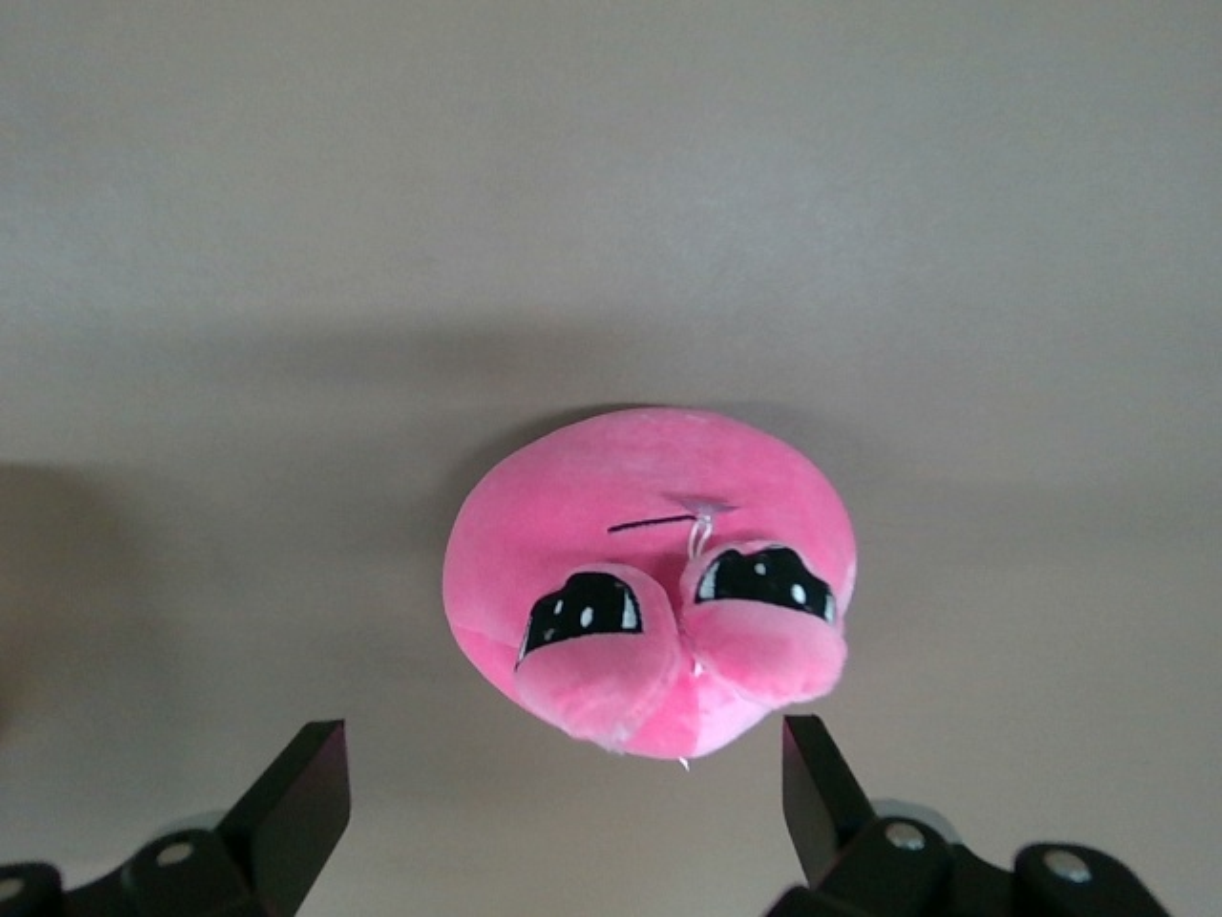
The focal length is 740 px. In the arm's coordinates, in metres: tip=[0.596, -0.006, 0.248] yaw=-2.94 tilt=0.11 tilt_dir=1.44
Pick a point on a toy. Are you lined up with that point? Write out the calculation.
Toy: at (652, 568)
Spot straight below the gripper: (591, 571)
Offset right in the picture ~ 0.022 m
Offset up in the picture ~ -0.003 m
Picture right, in the arm's axes = (cos(yaw), sin(yaw)) = (cos(-2.94), sin(-2.94)) = (-0.980, -0.200)
Picture up, in the arm's axes = (-sin(yaw), cos(yaw)) = (0.200, -0.980)
Move = offset right * picture right + offset up * picture up = 0.022 * (-0.980, -0.200) + (-0.003) * (0.200, -0.980) = (-0.022, -0.001) m
Goal = tip + move = (0.596, -0.006) + (-0.022, -0.001) = (0.574, -0.007) m
Distance to move = sqrt((-0.022)**2 + (-0.001)**2) = 0.022 m
Lined up (within 0.02 m)? 0.022 >= 0.02, so no
